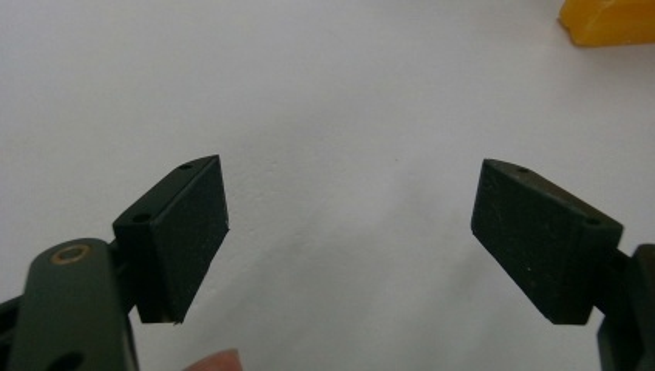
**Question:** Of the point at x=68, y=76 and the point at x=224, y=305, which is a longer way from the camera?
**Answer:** point at x=68, y=76

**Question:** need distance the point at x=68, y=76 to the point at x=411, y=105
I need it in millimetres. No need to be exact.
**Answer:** 181

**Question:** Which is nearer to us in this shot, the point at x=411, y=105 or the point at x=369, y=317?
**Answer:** point at x=369, y=317

